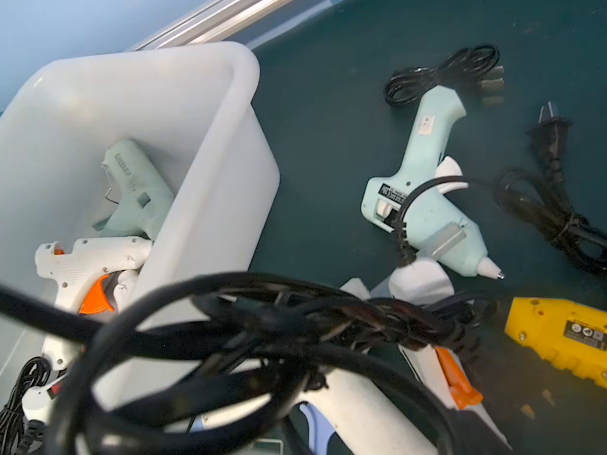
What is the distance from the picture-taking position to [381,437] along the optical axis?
0.244 m

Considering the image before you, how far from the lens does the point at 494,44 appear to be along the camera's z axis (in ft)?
1.228

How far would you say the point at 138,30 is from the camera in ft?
1.536

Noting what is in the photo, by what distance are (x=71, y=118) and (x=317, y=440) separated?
1.318ft

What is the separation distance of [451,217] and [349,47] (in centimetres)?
24.5

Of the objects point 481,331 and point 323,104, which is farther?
point 323,104

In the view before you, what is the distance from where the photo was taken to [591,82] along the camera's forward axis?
12.68 inches

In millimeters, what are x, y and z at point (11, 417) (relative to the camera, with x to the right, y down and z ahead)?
(-253, 152, 346)

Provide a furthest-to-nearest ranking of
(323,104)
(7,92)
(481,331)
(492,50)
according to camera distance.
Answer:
(7,92) > (323,104) > (492,50) > (481,331)

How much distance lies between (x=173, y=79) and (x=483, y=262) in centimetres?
27.9

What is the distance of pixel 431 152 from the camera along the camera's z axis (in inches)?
12.39

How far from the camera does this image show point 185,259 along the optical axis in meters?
0.254

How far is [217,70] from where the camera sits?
1.026 feet

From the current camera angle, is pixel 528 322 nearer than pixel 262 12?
Yes

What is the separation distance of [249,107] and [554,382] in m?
0.270

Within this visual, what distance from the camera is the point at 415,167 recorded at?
316 millimetres

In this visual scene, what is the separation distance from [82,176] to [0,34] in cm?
17.3

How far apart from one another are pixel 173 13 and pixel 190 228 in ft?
1.065

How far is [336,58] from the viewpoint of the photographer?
0.449m

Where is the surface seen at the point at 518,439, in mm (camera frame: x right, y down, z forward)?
(126, 116, 243)

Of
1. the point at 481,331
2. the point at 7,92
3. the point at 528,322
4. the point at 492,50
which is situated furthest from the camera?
the point at 7,92

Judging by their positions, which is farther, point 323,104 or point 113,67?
point 323,104

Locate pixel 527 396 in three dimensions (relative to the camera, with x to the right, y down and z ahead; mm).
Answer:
(136, 95, 250)
